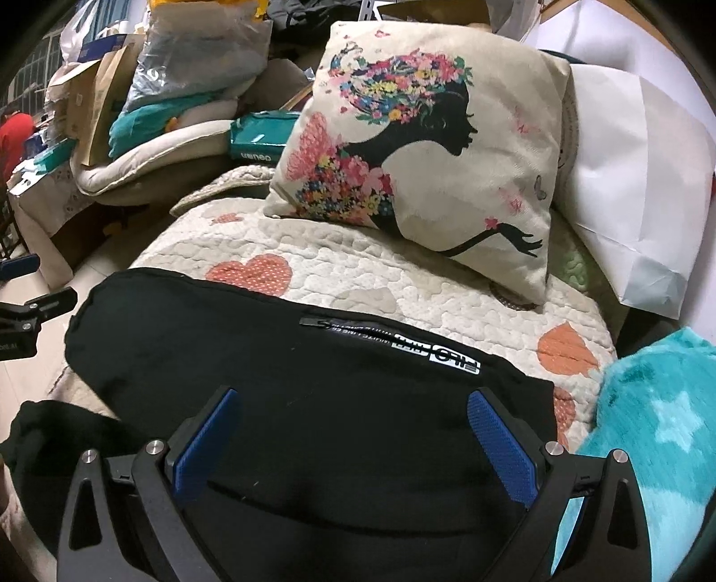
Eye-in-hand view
> What's the depth to the white label seen at [441, 360]? I need it in centimeters. Round it.
Around 21 centimeters.
> Please compute the straight-line distance between the pants seen at [313, 403] and the white label seen at [441, 360]. I need it in centimeters. Round it.
Close to 10 centimeters.
> depth from camera for pixel [462, 111]
I need it in centimeters. Round it.
Maybe 22 centimeters.
> Please give distance of pixel [308, 237] from pixel [338, 532]. I need it in centimeters. Round it.
approx 29 centimeters
> Depth reading at the pants seen at [313, 403]? I need it in centimeters. Round it.
I'd estimate 18 centimeters.
> Which of the two, pixel [334, 151] or pixel [338, 532], is further from the camera?
Pixel [334, 151] lies farther out.
> I'm trying to figure out if pixel [249, 169] or pixel [258, 241] is closer to the camera. Which?
Pixel [258, 241] is closer to the camera.
